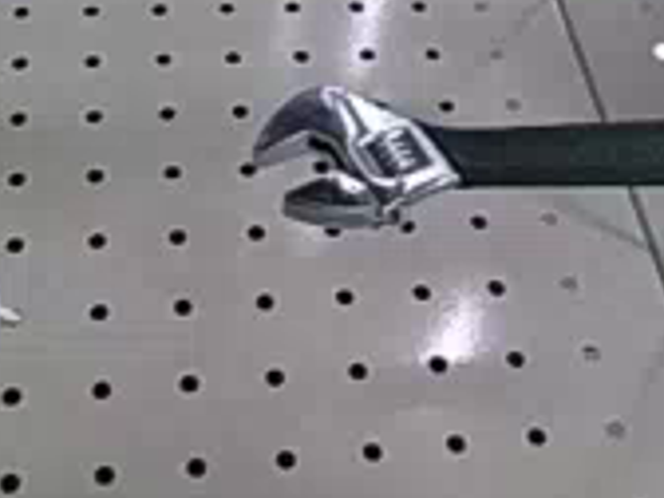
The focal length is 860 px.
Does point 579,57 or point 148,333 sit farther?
point 579,57

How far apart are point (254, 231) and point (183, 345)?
56 mm

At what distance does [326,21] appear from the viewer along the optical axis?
15.00 inches

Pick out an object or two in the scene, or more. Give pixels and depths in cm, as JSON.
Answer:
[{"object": "wrench", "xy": [519, 160], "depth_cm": 23.7}]

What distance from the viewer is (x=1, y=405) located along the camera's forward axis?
0.27 metres

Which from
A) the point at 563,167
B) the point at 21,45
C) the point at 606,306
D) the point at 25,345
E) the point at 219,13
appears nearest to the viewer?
the point at 563,167

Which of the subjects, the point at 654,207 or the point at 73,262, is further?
the point at 654,207

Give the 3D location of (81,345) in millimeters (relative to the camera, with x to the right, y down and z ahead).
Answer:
(-85, 33, 282)

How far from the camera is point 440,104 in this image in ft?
1.21

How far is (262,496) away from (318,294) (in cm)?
7.6

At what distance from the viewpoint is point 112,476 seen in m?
0.26

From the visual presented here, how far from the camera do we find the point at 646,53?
40.3 centimetres

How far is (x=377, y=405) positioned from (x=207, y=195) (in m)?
0.10

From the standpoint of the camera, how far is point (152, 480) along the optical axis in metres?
0.26

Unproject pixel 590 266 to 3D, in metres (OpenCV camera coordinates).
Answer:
(0.098, 0.007, 0.335)

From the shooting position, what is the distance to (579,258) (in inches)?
13.20

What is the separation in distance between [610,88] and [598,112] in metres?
0.01

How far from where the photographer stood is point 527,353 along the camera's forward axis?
310mm
